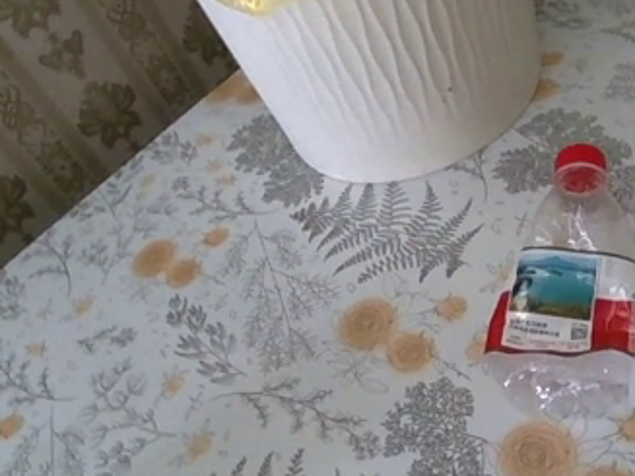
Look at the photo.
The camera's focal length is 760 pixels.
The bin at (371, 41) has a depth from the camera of four hundred seventy-eight millimetres.
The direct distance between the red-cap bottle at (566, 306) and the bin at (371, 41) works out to two hundred four millimetres.
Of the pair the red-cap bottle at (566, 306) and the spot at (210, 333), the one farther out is the spot at (210, 333).
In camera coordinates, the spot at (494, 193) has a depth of five hundred twenty-nine millimetres.
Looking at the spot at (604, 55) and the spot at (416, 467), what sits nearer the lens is the spot at (416, 467).
